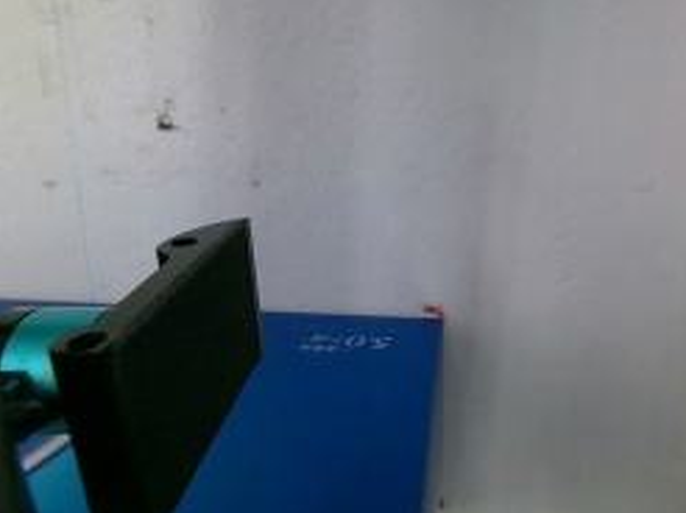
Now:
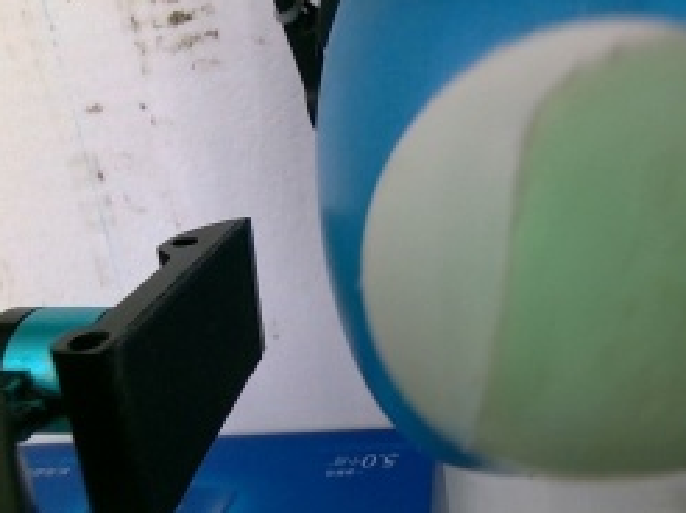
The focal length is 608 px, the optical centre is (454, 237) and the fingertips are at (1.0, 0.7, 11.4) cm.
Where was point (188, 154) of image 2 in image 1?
out of view
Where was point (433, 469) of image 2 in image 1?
[437, 353]
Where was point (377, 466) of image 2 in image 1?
[365, 346]
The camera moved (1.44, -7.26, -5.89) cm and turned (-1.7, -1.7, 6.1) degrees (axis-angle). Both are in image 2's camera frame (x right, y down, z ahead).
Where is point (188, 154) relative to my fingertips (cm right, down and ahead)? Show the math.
In image 1: out of view, so can't triangulate
Depth: about 28.7 cm
Right of the camera = (x - centre x) * depth / focal length = (188 - 454) * 28.7 / 608 = -12.6 cm
Down from the camera = (y - centre y) * depth / focal length = (154 - 237) * 28.7 / 608 = -3.9 cm
From the fingertips = (right, down, depth) - fingertips = (-12.6, -3.9, 28.7) - (1.0, 0.7, 11.4) = (-13.6, -4.6, 17.3) cm
Would closing now pinch that exact spot? no
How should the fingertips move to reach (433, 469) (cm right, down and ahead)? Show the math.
In image 1: (437, 353)
Lens distortion: small
With the camera's turn undone = (437, 353) rotated by (1.7, 1.7, -6.1) degrees = (466, 335)
Shift in y = 335 - 469 = -134 px
Pixels from centre = 335 - 237 = 98 px
Depth = (focal length * move down - pixels from centre * move ahead) / shift = (608 * (-7.26) - 98 * (-5.89)) / (-134) = (-4414.08 - (-577.22)) / (-134) = -3836.86 / (-134) = 28.6 cm
Right of the camera = (x - centre x) * depth / focal length = (433 - 454) * 28.6 / 608 = -1.0 cm
Down from the camera = (y - centre y) * depth / focal length = (469 - 237) * 28.6 / 608 = 10.9 cm
From the fingertips = (right, down, depth) - fingertips = (-1.0, 10.9, 28.6) - (1.0, 0.7, 11.4) = (-2.0, 10.2, 17.2) cm
Would closing now pinch that exact spot? no
